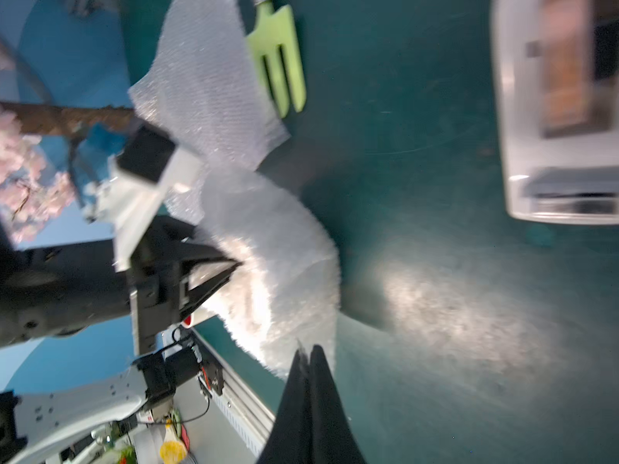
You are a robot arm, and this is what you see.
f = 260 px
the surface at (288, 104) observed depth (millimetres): 269
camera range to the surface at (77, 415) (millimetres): 375
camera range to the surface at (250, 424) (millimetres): 475
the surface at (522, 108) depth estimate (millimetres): 145
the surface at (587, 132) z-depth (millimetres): 129
